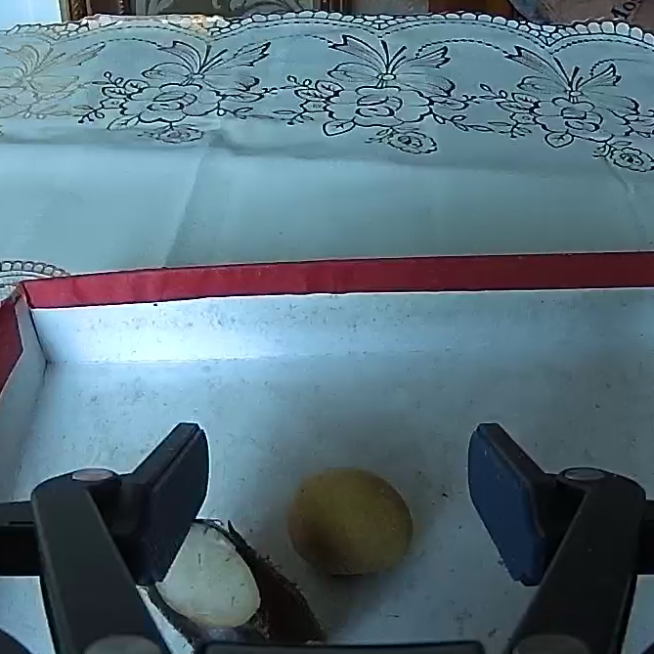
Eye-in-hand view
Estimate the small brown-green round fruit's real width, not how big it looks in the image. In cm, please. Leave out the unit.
3.1
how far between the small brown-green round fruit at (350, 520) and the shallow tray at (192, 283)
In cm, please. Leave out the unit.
9.3
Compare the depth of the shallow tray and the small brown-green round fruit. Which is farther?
shallow tray
